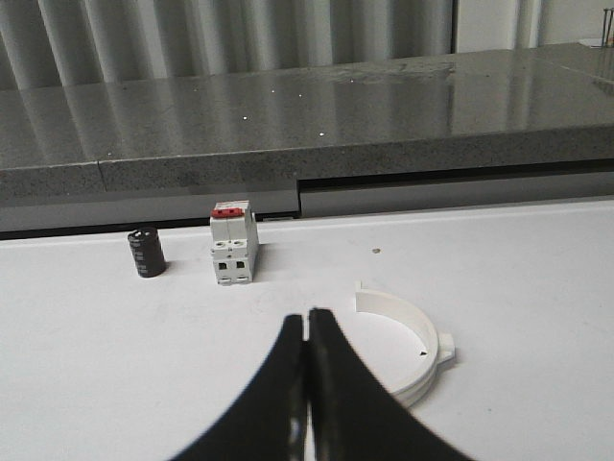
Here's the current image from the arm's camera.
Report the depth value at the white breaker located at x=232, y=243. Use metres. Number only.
0.464
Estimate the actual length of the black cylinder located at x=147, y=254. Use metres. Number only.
0.054
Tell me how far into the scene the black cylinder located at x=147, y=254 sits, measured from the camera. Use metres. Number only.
0.492
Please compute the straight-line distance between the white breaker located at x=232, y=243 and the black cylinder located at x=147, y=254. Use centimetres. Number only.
9.7
